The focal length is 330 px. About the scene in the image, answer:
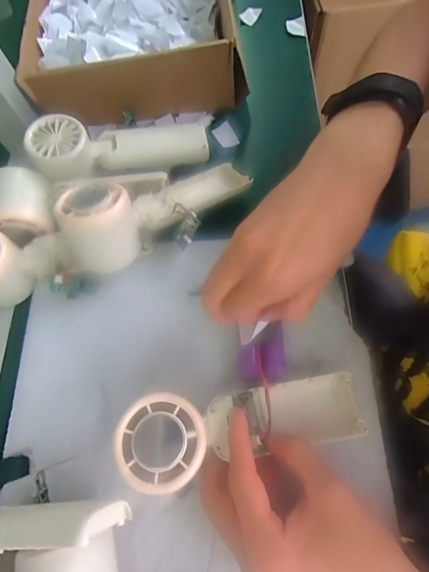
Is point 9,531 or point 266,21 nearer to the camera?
point 9,531

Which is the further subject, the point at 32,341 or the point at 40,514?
the point at 32,341

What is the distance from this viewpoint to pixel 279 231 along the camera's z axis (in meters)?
0.19

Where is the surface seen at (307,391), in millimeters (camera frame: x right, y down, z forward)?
(71, 81, 252)

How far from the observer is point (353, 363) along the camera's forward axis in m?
0.26

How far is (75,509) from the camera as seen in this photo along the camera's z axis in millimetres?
191

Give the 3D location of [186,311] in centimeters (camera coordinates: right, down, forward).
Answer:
(-2.4, 2.2, 28.4)

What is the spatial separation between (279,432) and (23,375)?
206mm

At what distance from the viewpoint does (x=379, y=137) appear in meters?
0.20

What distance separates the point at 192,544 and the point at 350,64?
2.511 ft

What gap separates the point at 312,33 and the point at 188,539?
72.5cm

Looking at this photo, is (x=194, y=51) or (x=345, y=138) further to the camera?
(x=194, y=51)

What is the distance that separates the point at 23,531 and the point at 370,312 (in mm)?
303

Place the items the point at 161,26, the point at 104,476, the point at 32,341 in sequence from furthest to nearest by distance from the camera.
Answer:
the point at 161,26 → the point at 32,341 → the point at 104,476

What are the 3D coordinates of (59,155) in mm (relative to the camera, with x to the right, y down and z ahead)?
(-137, -115, 293)

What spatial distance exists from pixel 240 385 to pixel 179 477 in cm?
7.8

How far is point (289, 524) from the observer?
0.582 feet

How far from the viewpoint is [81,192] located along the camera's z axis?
25.7 centimetres

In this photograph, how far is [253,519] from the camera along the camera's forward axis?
177mm

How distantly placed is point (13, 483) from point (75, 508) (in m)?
0.08

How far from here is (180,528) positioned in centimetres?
23.1

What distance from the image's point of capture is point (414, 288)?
339 millimetres

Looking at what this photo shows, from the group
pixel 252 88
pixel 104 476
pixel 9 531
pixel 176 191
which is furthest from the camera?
pixel 252 88
